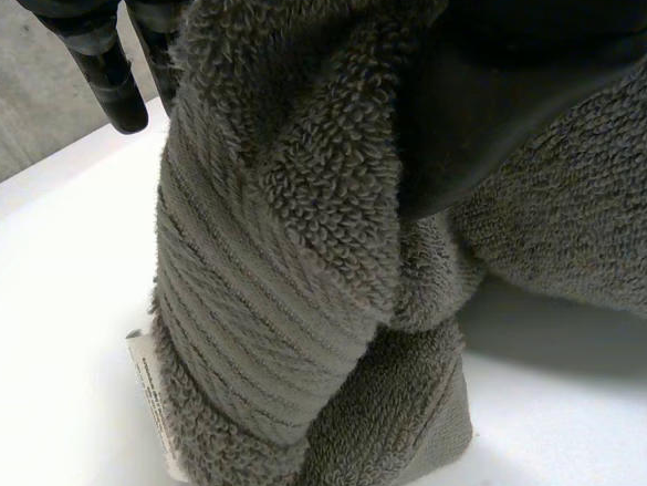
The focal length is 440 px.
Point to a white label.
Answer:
(149,390)

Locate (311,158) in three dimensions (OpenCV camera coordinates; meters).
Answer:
(-0.002, -0.015, 0.077)

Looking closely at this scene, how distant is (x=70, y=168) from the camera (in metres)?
0.549

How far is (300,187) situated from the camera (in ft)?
0.255

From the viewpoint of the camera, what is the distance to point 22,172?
0.583m

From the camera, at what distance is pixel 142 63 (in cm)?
68.9

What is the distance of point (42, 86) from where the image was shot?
593mm

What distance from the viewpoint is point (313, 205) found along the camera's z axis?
3.07 inches

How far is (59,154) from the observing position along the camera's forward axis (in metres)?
0.605

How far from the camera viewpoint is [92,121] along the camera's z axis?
653 mm

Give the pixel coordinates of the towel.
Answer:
[290, 283]

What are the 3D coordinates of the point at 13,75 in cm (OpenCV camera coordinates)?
(-41.4, -22.3, 56.5)
